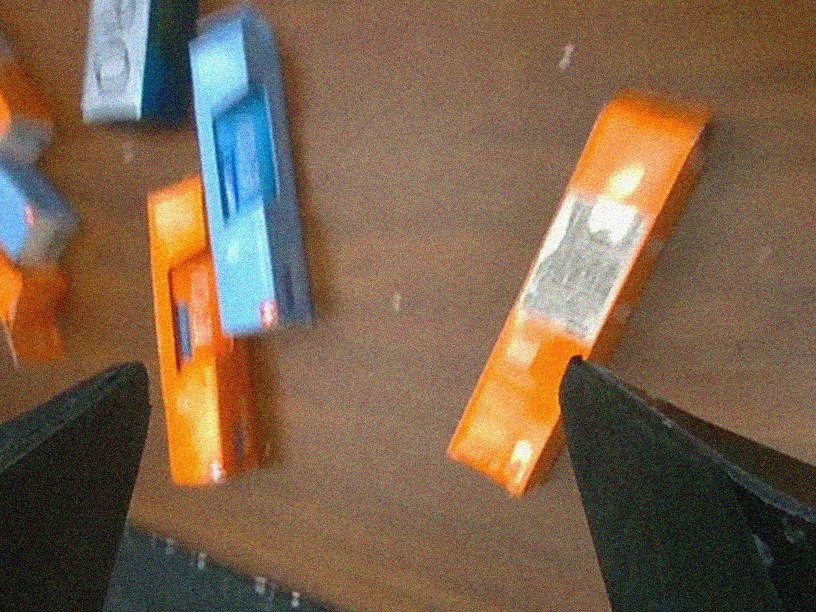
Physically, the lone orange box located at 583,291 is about 17 centimeters in length.
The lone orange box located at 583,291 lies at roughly 29 centimeters from the camera.
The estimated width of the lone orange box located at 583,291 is 4 centimeters.
